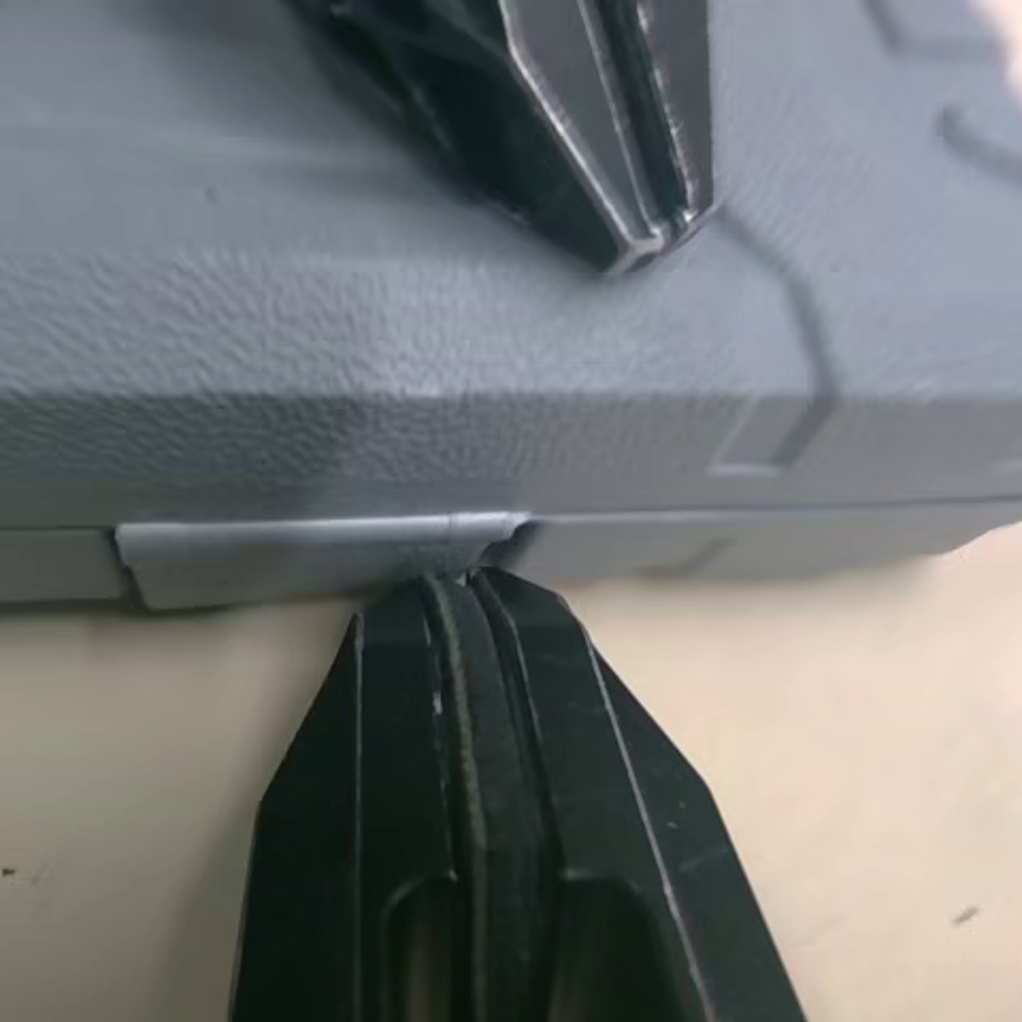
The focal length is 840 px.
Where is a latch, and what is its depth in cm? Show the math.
Position in the image: (292, 558)
Edge pixels: (125, 567), (480, 555)
Apparent size = sqrt((480 - 125)^2 + (567 - 555)^2) = 355 px
Actual size ≈ 3.5 cm
Distance = focal length * actual size / apparent size = 840 * 3.5 / 355 = 8.3 cm
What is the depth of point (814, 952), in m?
0.099
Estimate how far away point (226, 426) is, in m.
0.068
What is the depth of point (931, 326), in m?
0.081
